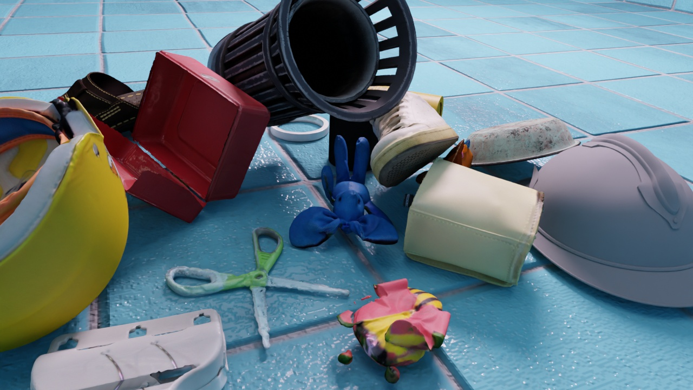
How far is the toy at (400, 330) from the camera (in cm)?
40.1
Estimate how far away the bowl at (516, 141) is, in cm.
66.7
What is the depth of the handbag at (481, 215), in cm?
49.3
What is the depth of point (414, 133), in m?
0.53
